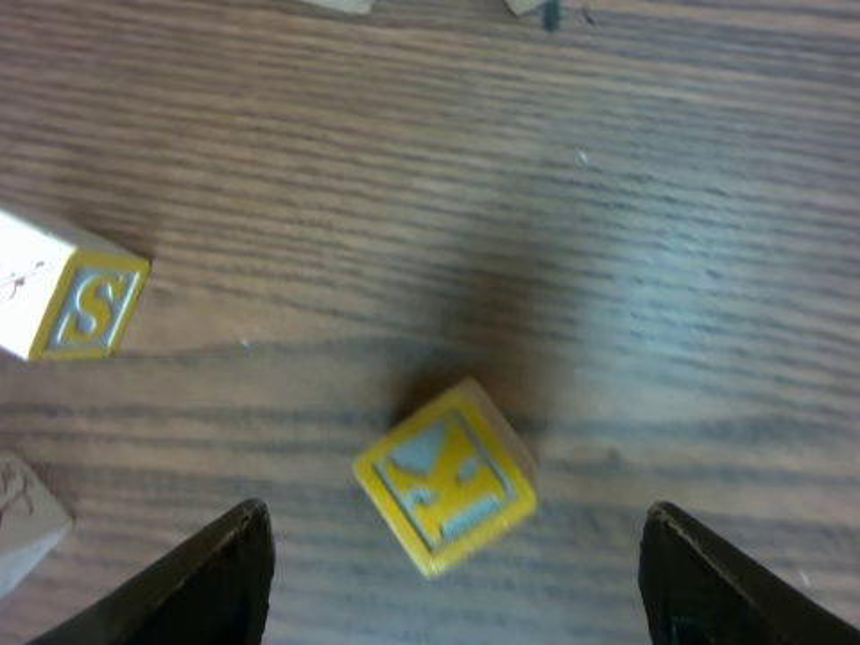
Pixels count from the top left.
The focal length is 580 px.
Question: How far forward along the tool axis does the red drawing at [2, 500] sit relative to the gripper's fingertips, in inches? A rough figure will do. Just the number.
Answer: 2

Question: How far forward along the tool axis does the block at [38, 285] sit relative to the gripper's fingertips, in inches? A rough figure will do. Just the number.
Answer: 2

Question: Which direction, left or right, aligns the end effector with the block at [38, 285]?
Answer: left

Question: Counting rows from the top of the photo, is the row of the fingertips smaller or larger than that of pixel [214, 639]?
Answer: smaller

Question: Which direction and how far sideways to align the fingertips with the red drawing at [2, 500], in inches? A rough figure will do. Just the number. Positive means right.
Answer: -5

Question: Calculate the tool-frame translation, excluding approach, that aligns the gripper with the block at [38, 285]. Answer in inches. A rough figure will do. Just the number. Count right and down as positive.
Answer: [-4, -1]

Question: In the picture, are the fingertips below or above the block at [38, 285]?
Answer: below

